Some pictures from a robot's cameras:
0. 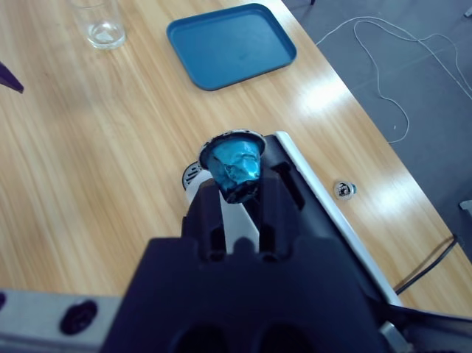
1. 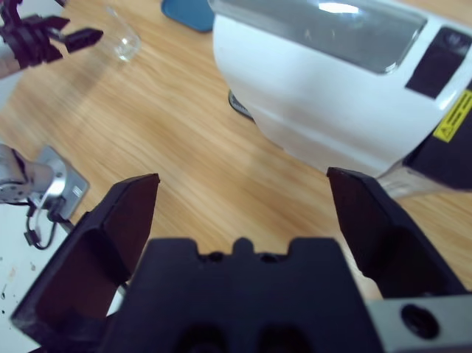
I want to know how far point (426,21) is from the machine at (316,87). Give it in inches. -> 3.0
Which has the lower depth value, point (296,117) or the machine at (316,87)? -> machine at (316,87)
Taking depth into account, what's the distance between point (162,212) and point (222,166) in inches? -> 5.9
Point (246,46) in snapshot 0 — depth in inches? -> 18.0
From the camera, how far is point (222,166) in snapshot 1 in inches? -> 15.8
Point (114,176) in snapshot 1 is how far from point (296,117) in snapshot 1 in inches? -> 16.4
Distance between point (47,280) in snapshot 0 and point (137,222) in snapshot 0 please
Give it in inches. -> 5.3
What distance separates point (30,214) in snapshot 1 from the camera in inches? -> 19.9
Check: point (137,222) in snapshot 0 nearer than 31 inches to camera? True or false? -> True
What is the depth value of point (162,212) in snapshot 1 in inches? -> 16.7
